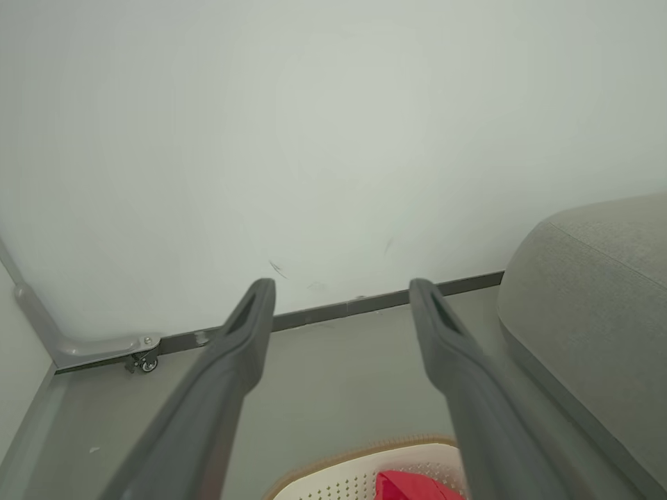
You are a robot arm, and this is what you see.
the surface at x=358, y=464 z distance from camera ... 43.3 centimetres
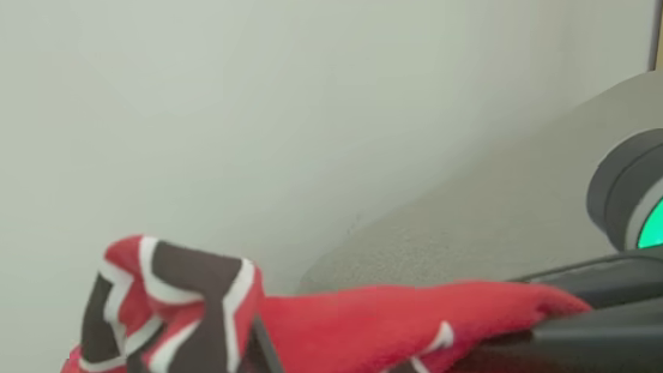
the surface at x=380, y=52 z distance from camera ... 109.3 centimetres
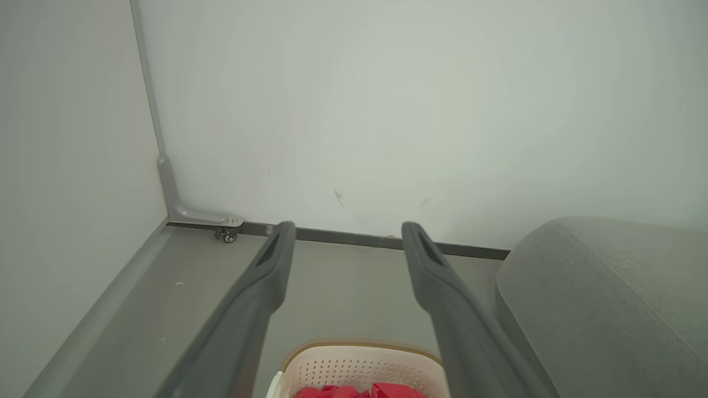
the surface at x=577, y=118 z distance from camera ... 71.4 centimetres
